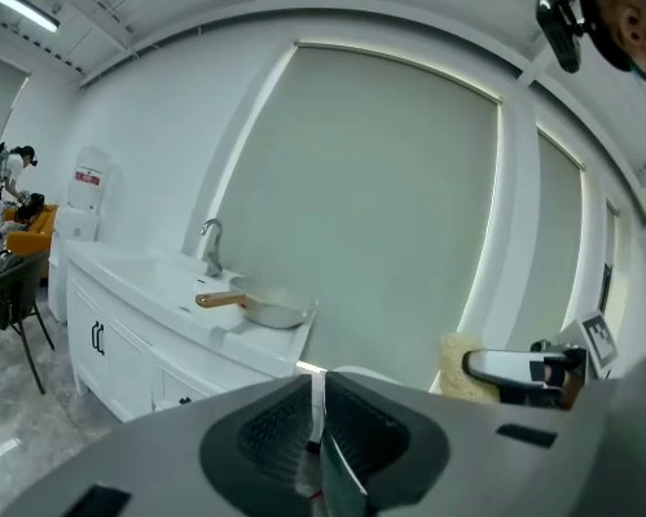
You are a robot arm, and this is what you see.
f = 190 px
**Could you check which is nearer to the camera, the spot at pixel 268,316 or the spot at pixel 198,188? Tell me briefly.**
The spot at pixel 268,316 is in front.

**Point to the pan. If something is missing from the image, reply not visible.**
275,315

